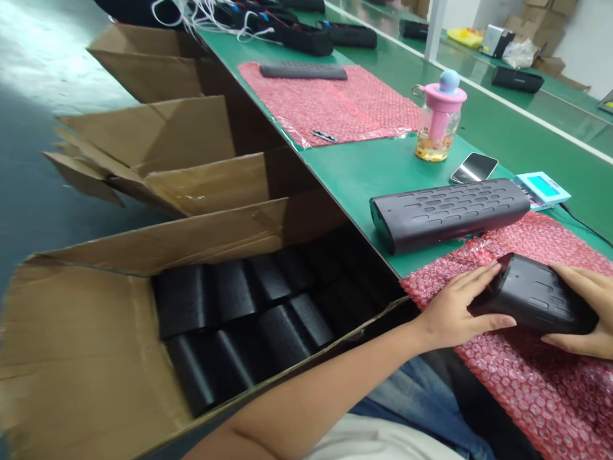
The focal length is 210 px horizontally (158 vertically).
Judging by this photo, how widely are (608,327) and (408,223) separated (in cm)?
22.9

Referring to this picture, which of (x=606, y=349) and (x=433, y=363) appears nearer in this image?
(x=606, y=349)

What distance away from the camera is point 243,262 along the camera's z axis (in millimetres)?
932

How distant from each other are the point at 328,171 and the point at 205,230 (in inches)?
15.82

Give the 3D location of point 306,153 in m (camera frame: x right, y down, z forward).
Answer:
(-0.002, -0.204, 0.502)

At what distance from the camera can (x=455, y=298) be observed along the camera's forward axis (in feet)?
0.612

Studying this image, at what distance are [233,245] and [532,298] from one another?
858 millimetres

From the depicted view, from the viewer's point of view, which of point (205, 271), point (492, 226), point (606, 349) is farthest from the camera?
point (205, 271)

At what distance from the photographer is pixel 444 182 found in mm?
373

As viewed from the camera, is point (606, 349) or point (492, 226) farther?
point (492, 226)

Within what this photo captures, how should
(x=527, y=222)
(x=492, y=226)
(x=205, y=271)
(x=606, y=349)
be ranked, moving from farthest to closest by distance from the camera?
(x=205, y=271), (x=527, y=222), (x=492, y=226), (x=606, y=349)

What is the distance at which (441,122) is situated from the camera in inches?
13.31

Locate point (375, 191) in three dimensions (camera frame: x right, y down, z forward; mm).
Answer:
(107, -94, 398)

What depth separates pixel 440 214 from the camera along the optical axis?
22.4 centimetres

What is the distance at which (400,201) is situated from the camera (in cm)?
24.9

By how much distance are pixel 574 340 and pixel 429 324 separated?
0.138 meters

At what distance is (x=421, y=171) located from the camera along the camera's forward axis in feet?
1.342

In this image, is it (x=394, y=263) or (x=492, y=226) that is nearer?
(x=492, y=226)

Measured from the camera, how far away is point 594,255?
0.183 meters

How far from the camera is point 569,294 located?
0.120 metres

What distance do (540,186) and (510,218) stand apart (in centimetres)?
17.6

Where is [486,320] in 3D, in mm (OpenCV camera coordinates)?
(155, 123, 161)

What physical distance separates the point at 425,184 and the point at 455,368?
410 mm
